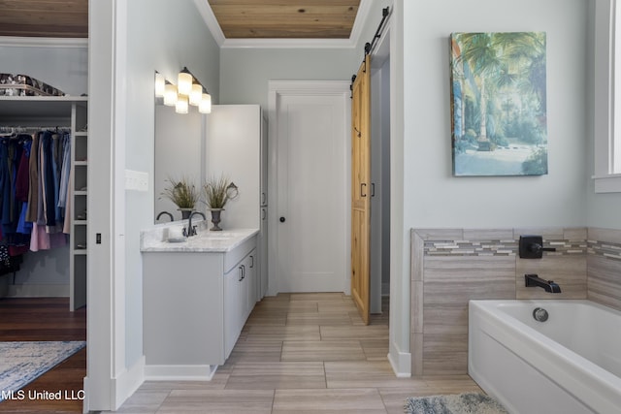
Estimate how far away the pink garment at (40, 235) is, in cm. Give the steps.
Edge pixels: (35, 222), (35, 251)
Actual size ~ 28.1 cm
Size in the image = 251 - 222 = 29 px
Focal length ~ 340 px
Depth = focal length * actual size / size in the image = 340 * 28.1 / 29 = 329.4 cm
